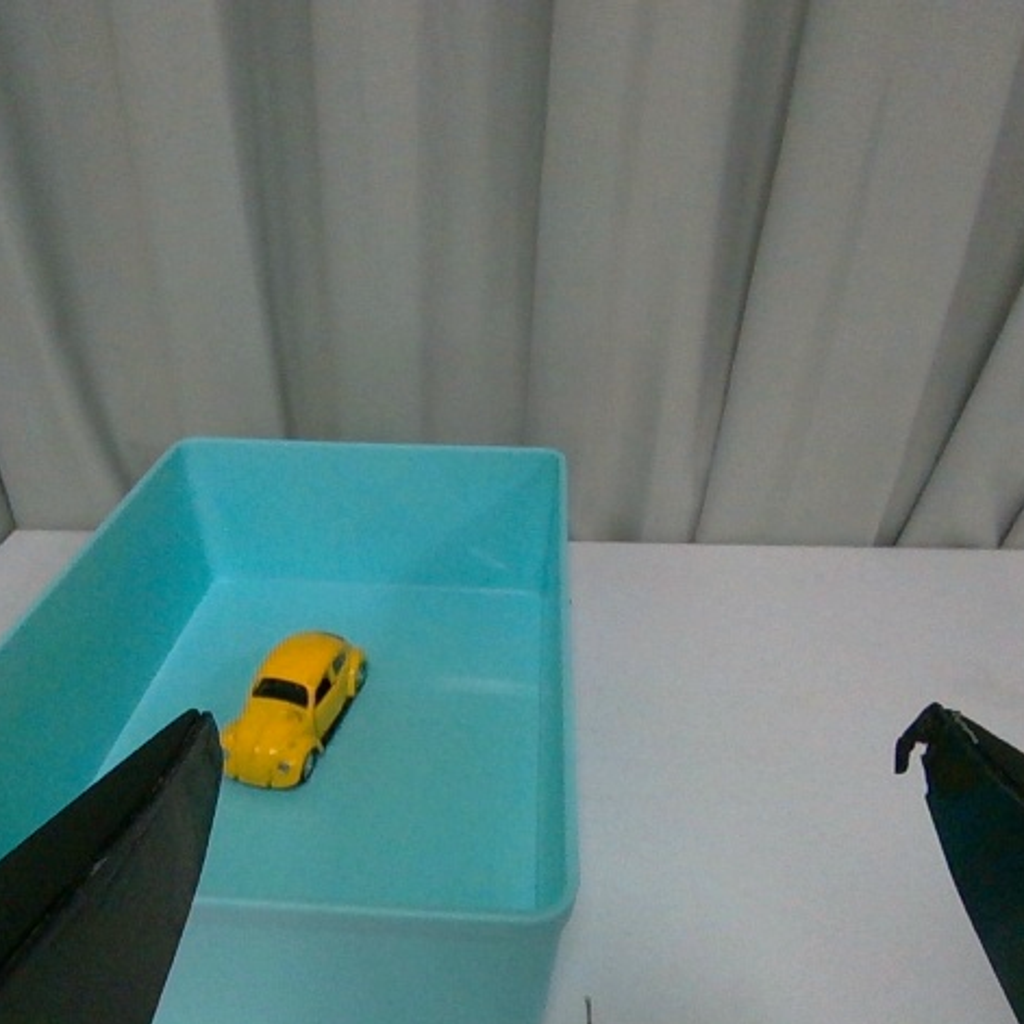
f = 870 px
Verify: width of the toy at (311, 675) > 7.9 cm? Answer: No
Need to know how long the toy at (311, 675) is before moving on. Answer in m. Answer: Estimated 0.080 m.
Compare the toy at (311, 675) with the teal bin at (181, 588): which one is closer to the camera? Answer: The nearer one is the toy.
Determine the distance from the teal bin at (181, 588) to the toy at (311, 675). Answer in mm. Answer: About 159 mm apart.
